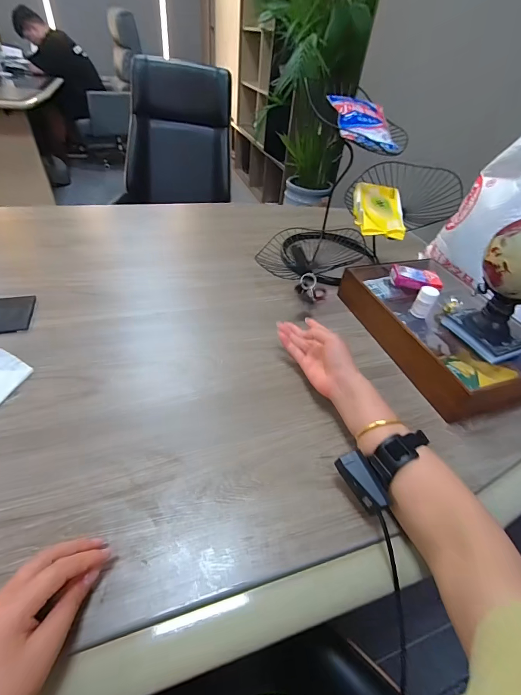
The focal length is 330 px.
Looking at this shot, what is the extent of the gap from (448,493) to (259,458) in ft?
0.721

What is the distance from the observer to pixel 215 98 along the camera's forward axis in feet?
5.625

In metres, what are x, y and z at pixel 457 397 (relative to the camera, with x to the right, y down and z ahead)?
(0.294, 0.074, 0.491)

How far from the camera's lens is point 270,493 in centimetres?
40.6

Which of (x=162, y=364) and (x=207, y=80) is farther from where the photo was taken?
(x=207, y=80)

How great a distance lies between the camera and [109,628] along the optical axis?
30.1 centimetres

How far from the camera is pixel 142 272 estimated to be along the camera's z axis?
0.969 meters

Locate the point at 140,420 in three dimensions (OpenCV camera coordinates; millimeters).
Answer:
(-172, 104, 468)

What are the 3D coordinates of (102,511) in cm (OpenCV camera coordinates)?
(-18.1, 18.8, 37.6)

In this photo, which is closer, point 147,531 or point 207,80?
point 147,531

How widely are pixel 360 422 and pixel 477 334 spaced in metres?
0.268

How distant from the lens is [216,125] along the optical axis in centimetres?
177.8

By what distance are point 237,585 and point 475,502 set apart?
0.261 meters

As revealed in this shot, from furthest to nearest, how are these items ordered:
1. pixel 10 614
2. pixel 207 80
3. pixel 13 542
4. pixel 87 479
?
1. pixel 207 80
2. pixel 87 479
3. pixel 13 542
4. pixel 10 614

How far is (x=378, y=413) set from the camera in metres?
0.435

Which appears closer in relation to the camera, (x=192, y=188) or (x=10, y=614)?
(x=10, y=614)

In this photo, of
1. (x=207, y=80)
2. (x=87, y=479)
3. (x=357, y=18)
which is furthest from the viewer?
(x=207, y=80)

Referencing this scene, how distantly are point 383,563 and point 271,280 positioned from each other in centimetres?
53.6

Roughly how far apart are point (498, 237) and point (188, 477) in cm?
53.2

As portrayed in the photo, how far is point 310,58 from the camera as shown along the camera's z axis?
1536 mm

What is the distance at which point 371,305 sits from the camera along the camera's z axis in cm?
63.9

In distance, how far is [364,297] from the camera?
656 mm

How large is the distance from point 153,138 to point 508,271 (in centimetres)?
190.2
